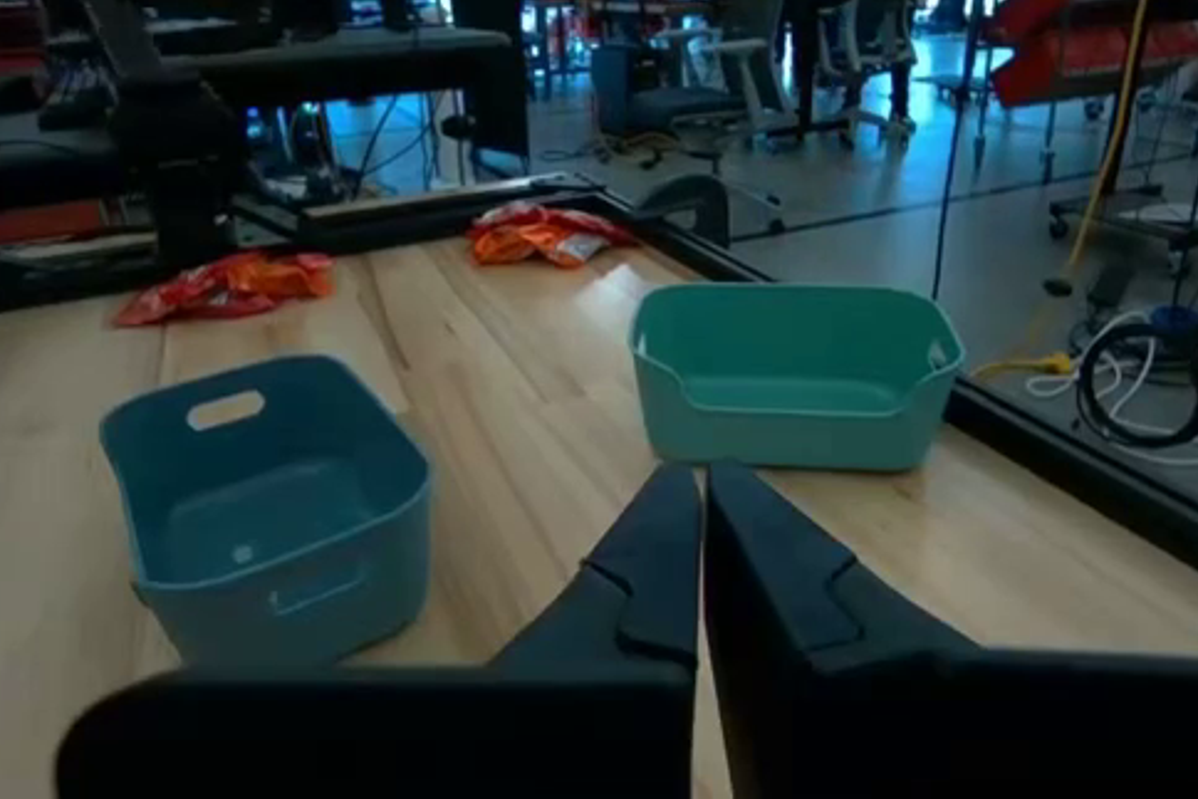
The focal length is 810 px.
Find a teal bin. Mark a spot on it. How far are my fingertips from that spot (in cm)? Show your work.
Where the fingertips would meet: pixel (680, 497), depth ~ 10.9 cm
Teal bin: pixel (795, 374), depth ~ 45.8 cm
Ahead = object depth - fingertip depth = 45.8 - 10.9 = 34.9 cm
Right of the fingertips ~ 9.9 cm
Down from the fingertips ~ -1.0 cm
Straight-line distance = sqrt(ahead**2 + right**2 + down**2) = sqrt(34.9**2 + 9.9**2 + (-1.0)**2) = 36.3 cm
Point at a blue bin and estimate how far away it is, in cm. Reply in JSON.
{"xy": [278, 498], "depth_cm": 38.0}
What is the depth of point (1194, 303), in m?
2.355
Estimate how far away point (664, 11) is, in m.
3.825
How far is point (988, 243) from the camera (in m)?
3.172
